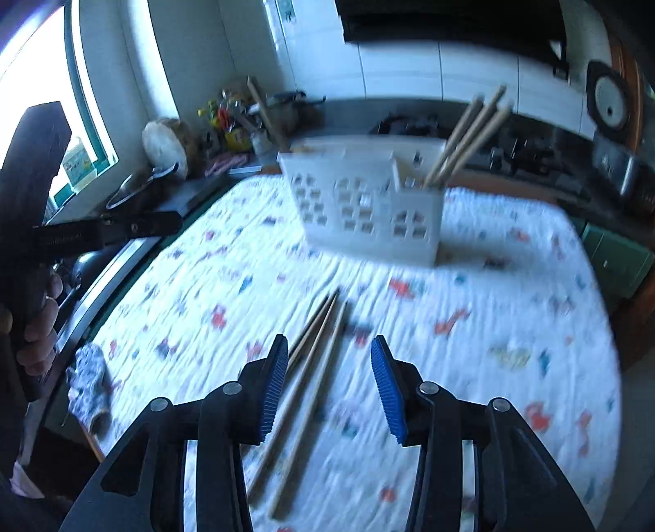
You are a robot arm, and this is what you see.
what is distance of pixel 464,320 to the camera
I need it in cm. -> about 23.6 cm
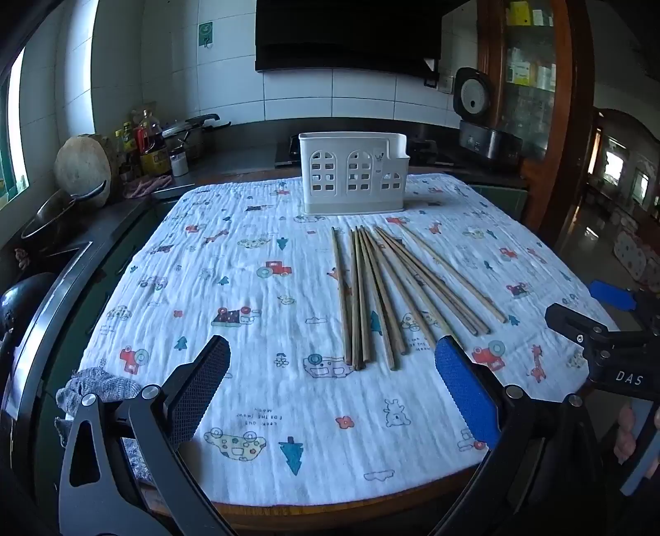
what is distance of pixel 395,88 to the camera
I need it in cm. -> about 104.3 cm
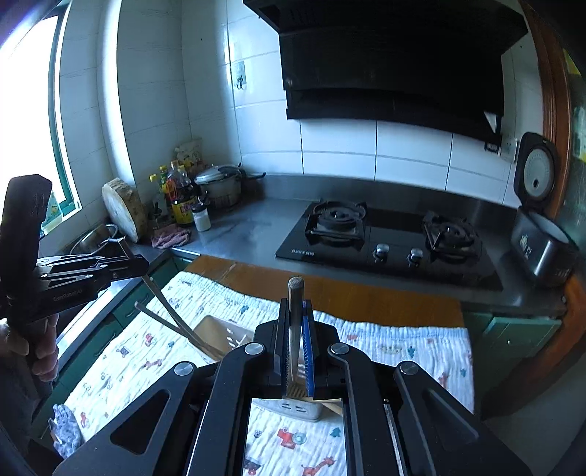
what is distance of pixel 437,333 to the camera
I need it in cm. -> about 38.0 cm
